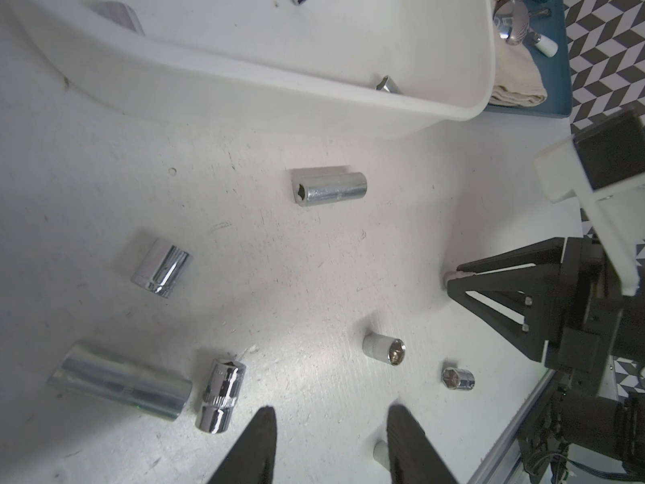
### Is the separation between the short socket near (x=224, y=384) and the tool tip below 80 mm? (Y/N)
Y

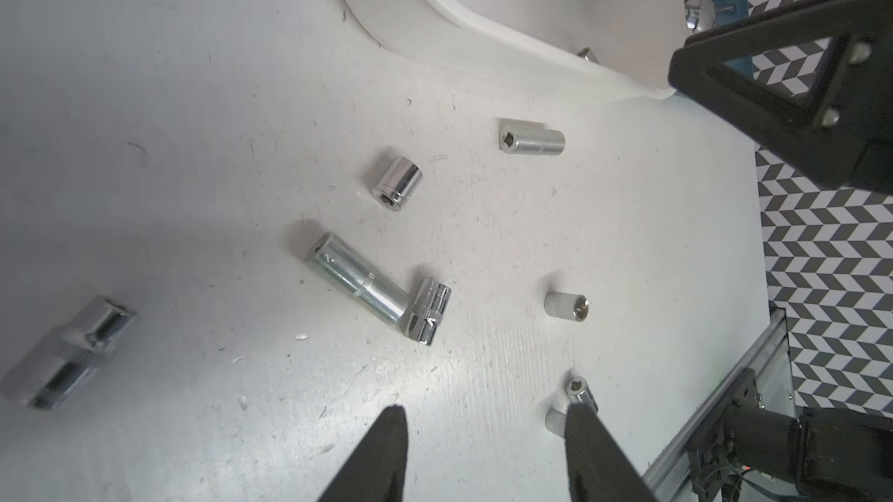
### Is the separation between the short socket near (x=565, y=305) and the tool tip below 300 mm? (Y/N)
Y

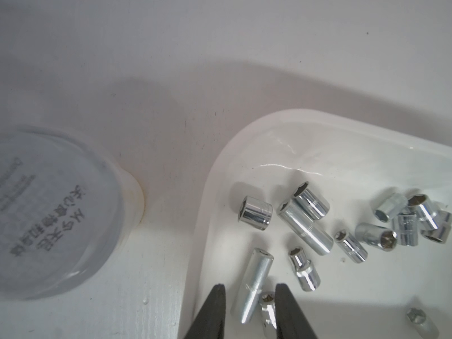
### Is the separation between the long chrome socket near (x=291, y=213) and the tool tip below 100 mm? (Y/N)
Y

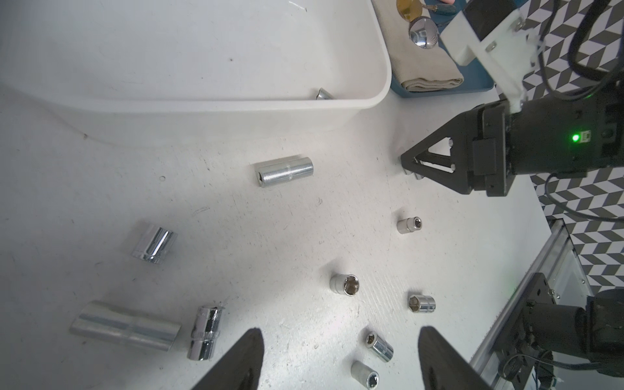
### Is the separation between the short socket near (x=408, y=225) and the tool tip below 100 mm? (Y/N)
N

